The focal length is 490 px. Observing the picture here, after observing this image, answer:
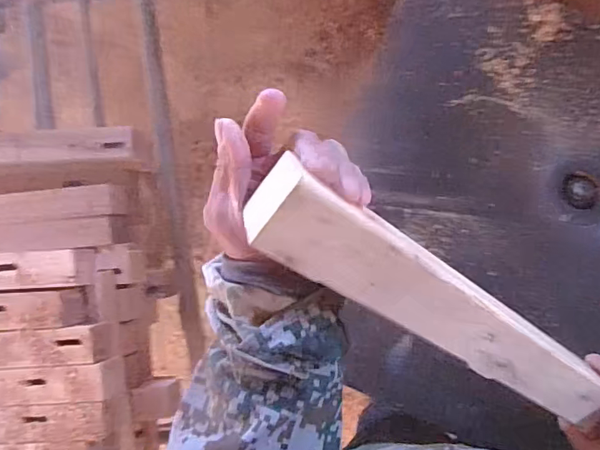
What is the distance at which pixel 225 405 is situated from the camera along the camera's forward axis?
344mm

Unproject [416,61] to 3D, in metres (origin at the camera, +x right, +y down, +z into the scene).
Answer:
(0.158, -0.216, 0.652)

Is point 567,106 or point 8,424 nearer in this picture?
point 567,106

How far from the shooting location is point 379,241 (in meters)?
0.302

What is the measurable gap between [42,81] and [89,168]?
26.7 centimetres

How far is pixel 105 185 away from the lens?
2.911 feet

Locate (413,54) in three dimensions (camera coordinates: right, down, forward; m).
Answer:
(0.154, -0.225, 0.654)

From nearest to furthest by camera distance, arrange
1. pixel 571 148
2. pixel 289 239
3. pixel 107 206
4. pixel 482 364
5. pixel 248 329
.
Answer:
pixel 289 239 → pixel 248 329 → pixel 482 364 → pixel 571 148 → pixel 107 206

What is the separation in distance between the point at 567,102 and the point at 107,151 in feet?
2.365

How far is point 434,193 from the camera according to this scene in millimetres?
625

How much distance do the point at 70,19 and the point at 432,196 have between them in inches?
31.36

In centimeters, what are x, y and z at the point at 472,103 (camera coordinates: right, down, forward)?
(22.9, -15.9, 63.4)

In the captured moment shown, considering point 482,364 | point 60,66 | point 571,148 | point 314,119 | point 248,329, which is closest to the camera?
point 248,329

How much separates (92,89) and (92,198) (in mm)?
247

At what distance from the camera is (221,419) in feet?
1.137

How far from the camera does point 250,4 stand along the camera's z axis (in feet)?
5.182

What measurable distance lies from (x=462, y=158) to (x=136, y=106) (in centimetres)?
62.8

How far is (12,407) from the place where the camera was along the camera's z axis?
2.469ft

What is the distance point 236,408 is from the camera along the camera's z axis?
0.333 meters

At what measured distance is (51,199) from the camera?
938 millimetres

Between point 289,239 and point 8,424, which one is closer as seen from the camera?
point 289,239

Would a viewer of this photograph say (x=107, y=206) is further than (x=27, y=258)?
Yes

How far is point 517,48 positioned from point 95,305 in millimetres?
705
